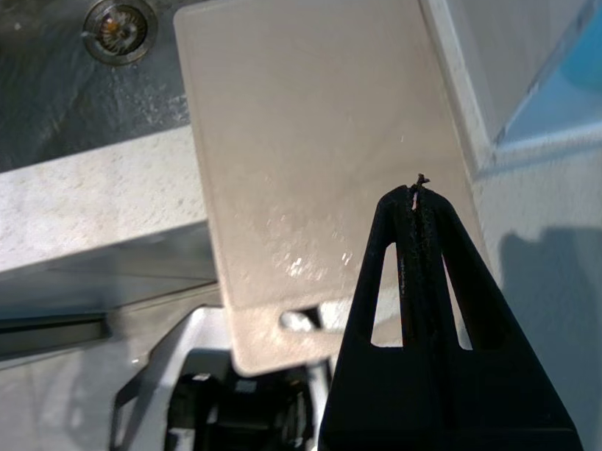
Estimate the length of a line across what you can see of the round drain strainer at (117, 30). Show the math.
Actual size ≈ 11.2 cm
Opposite edges: (83, 30), (156, 30)
Size in the image = 156 - 83 = 73 px
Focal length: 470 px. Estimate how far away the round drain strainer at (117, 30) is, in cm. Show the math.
Distance from the camera = focal length · actual size / size in the image = 470 · 11.2 / 73 = 72.1 cm
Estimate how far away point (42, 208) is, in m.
0.450
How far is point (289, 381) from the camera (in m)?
1.014
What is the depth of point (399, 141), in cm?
44.9
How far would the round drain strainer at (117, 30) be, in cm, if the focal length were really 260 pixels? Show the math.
Distance from the camera = focal length · actual size / size in the image = 260 · 11.2 / 73 = 39.9 cm
